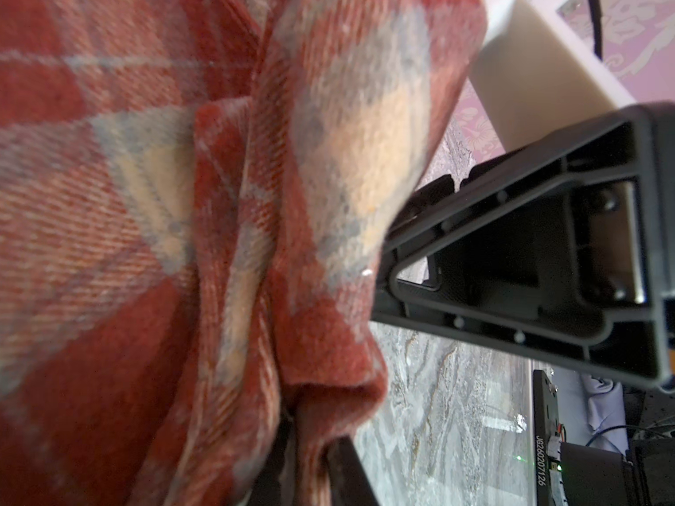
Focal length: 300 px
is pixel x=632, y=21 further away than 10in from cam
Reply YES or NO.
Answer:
YES
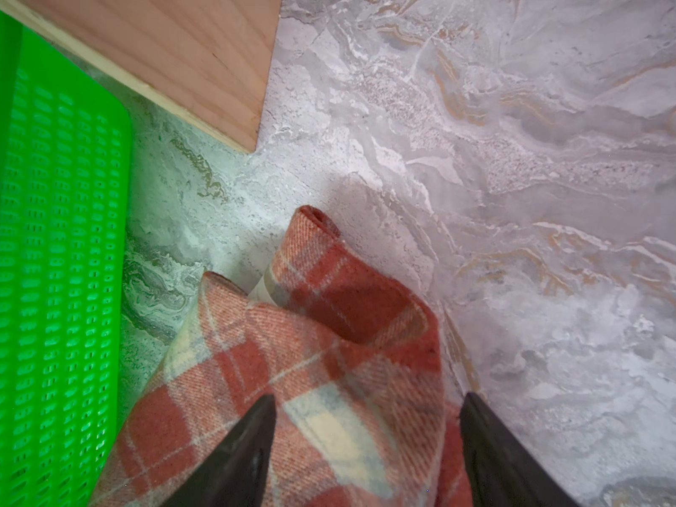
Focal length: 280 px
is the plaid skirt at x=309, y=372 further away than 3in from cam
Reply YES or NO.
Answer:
YES
